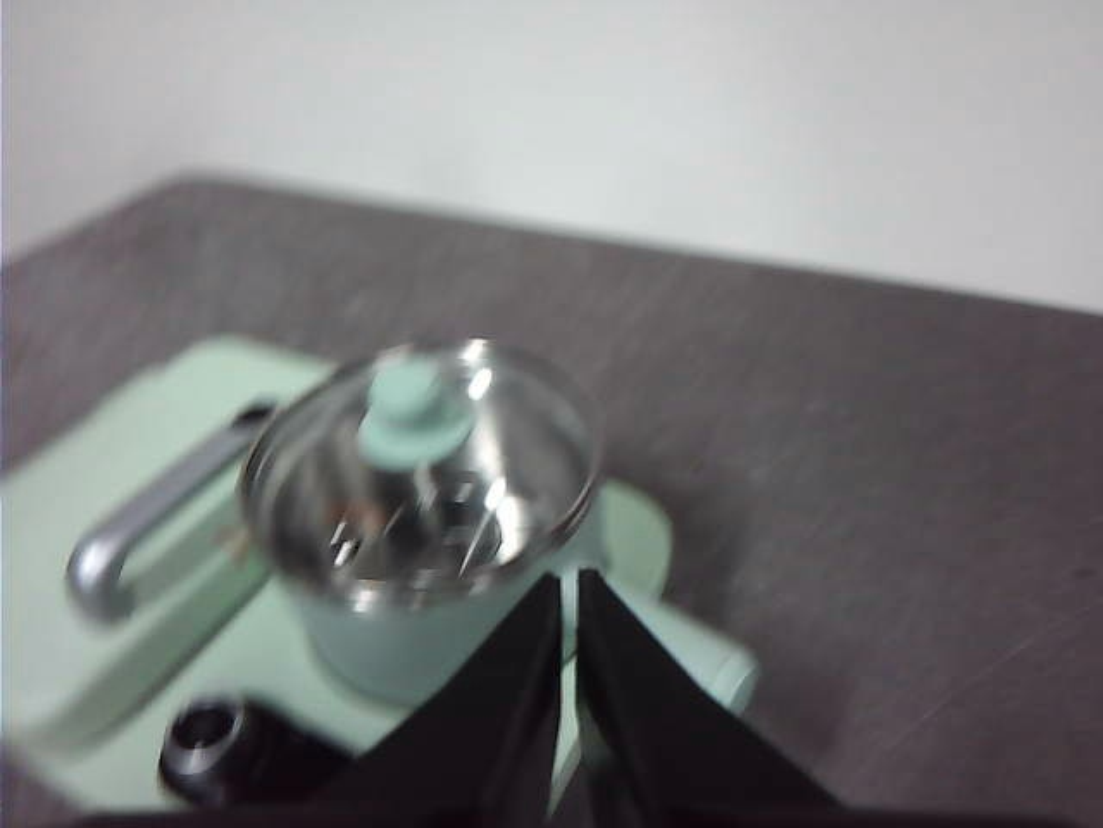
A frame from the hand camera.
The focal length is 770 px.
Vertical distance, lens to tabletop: 14.8in.
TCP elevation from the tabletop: 10.8in.
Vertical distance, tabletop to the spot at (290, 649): 2.2in.
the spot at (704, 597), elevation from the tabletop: 0.0in.
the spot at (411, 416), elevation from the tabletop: 7.0in.
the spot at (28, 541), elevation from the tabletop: 3.6in.
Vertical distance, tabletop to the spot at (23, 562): 3.6in.
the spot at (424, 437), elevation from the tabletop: 6.6in.
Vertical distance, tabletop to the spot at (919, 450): 0.0in.
